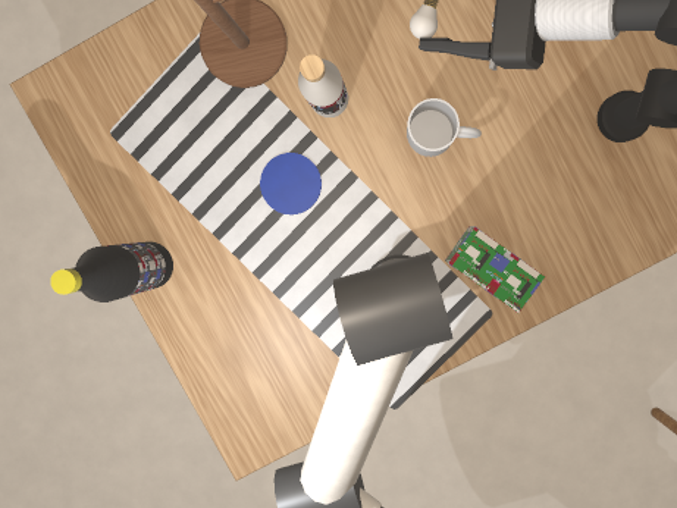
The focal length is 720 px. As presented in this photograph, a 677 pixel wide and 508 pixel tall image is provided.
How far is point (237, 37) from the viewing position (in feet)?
3.474

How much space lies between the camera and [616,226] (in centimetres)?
110.5

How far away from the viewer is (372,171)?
3.712ft

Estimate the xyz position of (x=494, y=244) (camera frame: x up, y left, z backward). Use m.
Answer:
(0.014, -0.229, -1.044)

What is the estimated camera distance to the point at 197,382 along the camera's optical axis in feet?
3.845

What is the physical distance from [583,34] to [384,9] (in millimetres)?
462

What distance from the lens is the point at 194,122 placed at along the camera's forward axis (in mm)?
1149

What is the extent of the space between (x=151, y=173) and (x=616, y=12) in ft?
2.423

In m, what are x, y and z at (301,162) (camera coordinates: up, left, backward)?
(0.143, 0.057, -1.135)

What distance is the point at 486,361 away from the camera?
1876 mm

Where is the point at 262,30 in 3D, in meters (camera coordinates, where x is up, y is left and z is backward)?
(0.341, 0.115, -1.119)

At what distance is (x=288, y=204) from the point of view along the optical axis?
3.740 feet

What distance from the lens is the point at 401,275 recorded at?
2.223 feet

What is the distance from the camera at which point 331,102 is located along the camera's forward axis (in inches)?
39.46

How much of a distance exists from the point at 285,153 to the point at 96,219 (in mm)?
322

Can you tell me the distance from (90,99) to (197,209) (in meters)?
0.238
